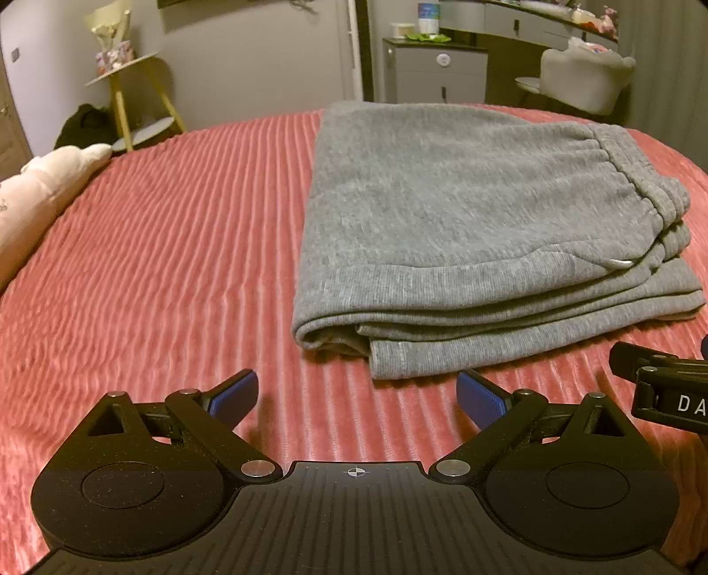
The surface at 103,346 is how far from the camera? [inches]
6.7 in

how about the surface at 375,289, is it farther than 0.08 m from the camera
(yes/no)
yes

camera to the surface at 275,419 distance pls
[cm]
14.1 cm

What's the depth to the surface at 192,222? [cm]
26.3 cm

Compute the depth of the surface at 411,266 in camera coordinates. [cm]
15.0 cm

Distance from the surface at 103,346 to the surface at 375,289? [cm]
17.9 cm

